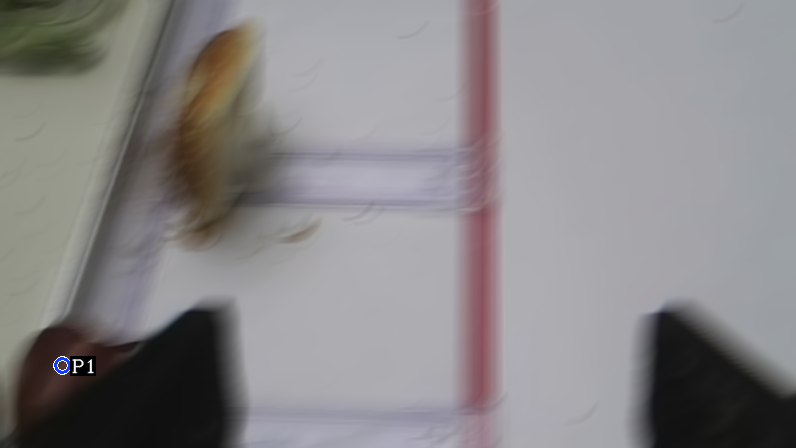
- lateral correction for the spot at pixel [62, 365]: 5 inches to the left
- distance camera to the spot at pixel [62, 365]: 11 inches
